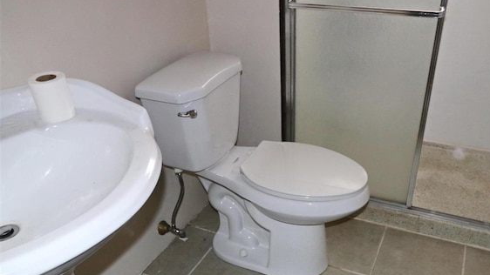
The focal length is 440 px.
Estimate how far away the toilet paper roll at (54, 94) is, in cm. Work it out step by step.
Endpoints: (45, 72), (58, 123)
Real span ~ 12.1 cm
Apparent span = sqrt((58 - 45)**2 + (123 - 72)**2) = 53 px
Distance = focal length * real span / apparent span = 440 * 12.1 / 53 = 100.5 cm
